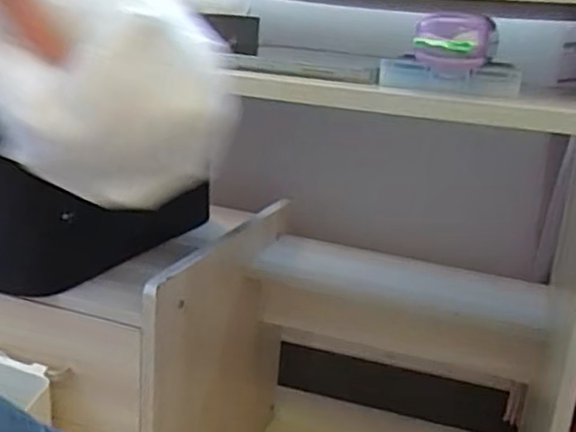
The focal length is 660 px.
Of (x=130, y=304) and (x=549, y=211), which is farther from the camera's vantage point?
(x=549, y=211)

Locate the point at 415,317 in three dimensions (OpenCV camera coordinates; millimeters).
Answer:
(163, 130, 836)

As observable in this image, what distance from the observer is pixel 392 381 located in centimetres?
113.6

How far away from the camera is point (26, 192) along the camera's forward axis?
70.7cm

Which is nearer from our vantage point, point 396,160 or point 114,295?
point 114,295

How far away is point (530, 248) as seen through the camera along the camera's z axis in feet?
3.371

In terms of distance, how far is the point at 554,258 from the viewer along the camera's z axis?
3.315 feet

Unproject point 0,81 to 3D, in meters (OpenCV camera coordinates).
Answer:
(-0.145, -0.068, 0.345)

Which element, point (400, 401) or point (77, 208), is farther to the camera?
point (400, 401)

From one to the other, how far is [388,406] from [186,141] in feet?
2.928

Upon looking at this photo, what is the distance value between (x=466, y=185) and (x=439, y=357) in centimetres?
28.2

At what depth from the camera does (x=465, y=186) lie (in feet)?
3.340

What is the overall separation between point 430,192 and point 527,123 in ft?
2.067

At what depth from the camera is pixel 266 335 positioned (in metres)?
1.027

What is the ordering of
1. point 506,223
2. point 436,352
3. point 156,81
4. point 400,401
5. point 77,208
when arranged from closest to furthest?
point 156,81
point 77,208
point 436,352
point 506,223
point 400,401

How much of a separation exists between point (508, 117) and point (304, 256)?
0.541 meters

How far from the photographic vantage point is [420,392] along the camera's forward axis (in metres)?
1.119

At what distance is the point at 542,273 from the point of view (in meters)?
1.036

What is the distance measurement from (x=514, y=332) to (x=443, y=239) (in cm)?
33.0

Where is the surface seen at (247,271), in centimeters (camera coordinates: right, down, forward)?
(-5.3, 7.5, 89.1)

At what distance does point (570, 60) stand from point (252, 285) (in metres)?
0.564

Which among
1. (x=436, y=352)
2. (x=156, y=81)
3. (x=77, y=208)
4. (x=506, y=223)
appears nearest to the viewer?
(x=156, y=81)

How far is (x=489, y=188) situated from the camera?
0.998m
